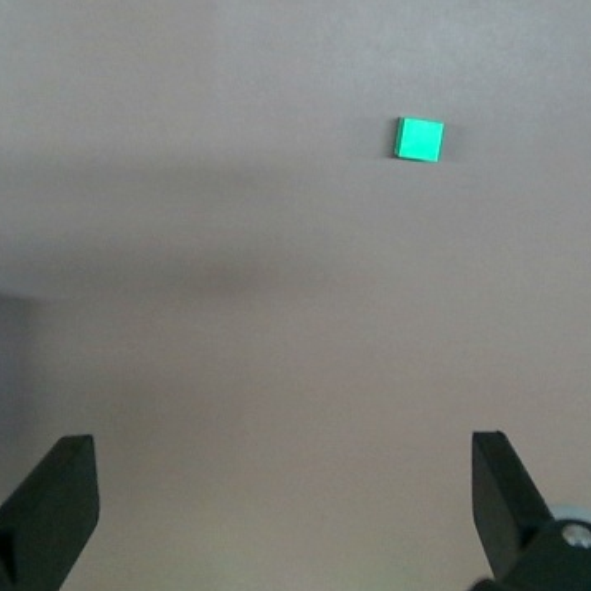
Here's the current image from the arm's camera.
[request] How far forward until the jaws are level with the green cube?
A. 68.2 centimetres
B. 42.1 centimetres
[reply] B. 42.1 centimetres
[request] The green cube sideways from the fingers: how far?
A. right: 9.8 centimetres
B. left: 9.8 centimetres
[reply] A. right: 9.8 centimetres
